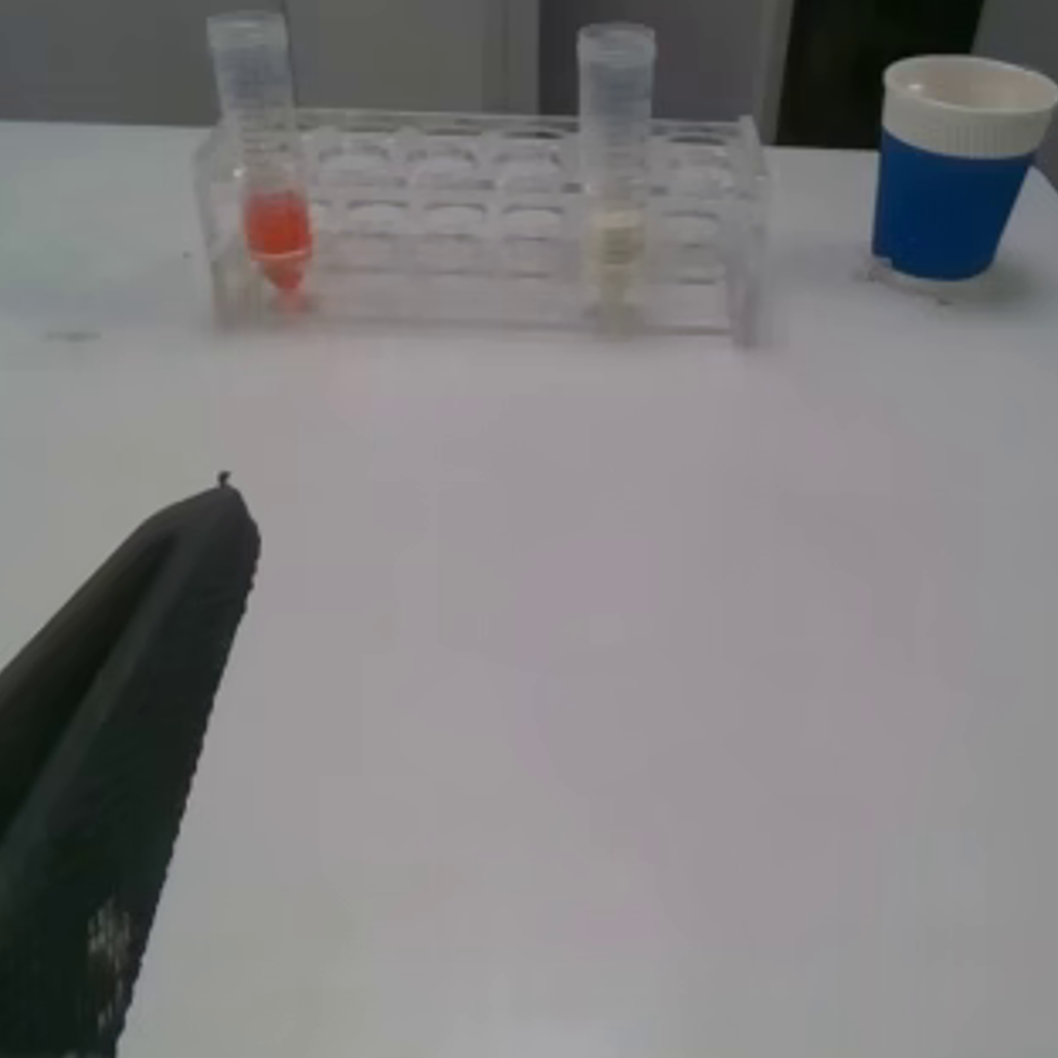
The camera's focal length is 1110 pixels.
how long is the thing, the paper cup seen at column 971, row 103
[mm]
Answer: Approximately 100 millimetres
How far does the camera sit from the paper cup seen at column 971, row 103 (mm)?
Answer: Approximately 511 millimetres
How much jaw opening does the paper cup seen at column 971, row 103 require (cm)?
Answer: Approximately 6.6 centimetres
